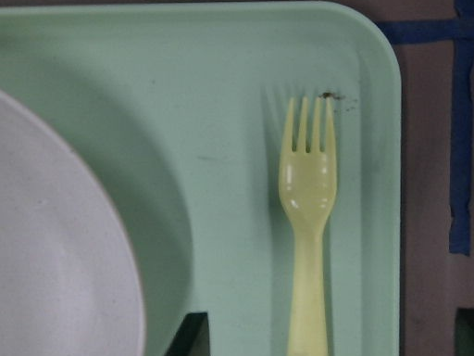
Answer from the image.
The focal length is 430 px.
### How far forward is the fork, measured from the fingertips along where the gripper points?
About 3.2 centimeters.

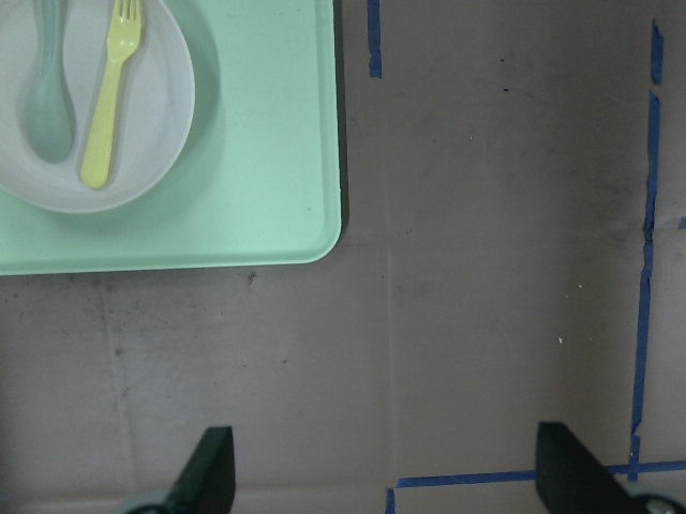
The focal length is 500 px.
### How far forward is the fork, measured from the fingertips along where the gripper points?
About 24.8 centimeters.

